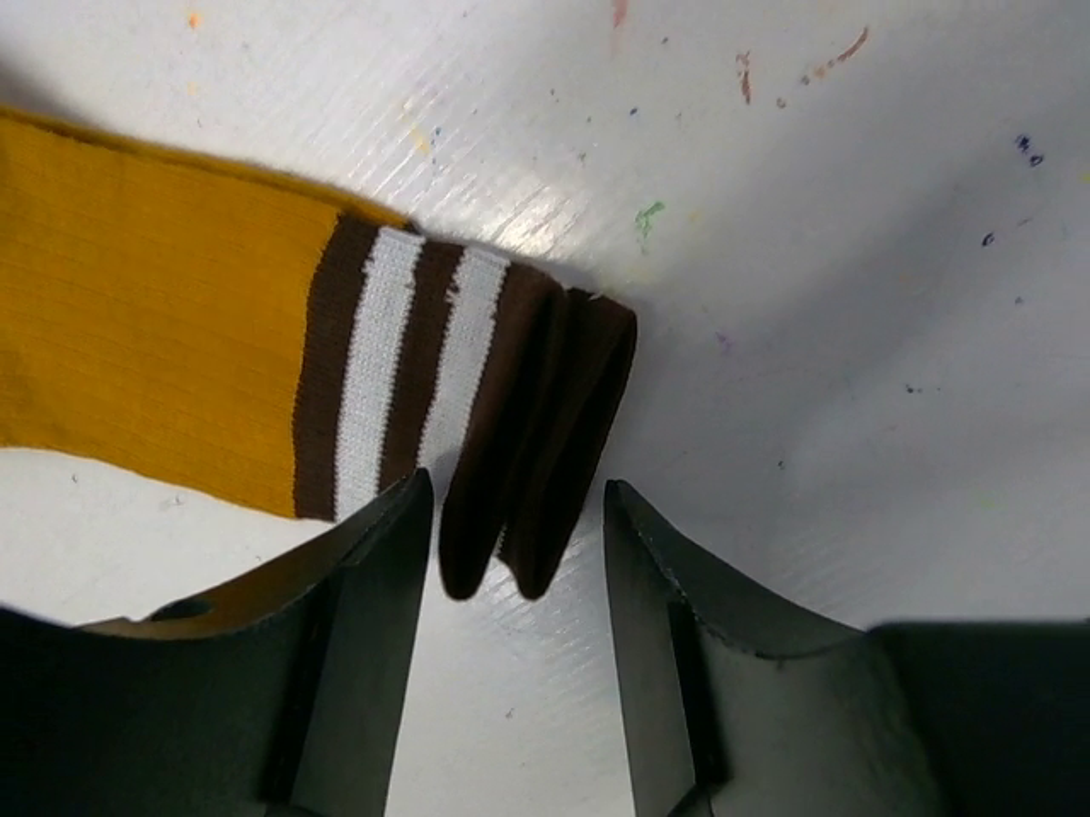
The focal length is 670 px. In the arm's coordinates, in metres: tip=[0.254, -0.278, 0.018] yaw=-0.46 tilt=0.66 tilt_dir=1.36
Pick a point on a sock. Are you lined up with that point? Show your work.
Sock: at (247, 336)
Going straight down, the gripper lands at: (516, 491)
Gap right in the image ≈ -0.066 m
Gap up in the image ≈ 0.032 m
Image right, in the arm's axes = (cos(yaw), sin(yaw)) = (cos(-0.46), sin(-0.46)) = (0.896, -0.444)
Image up, in the arm's axes = (-sin(yaw), cos(yaw)) = (0.444, 0.896)
Move = gap right × image right + gap up × image up = -0.066 × (0.896, -0.444) + 0.032 × (0.444, 0.896) = (-0.045, 0.058) m
Goal = tip + move = (0.254, -0.278) + (-0.045, 0.058) = (0.209, -0.220) m
Length of the move = √((-0.045)² + 0.058²) = 0.073 m
Lined up (within 0.02 m)? 0.073 ≥ 0.02, so no
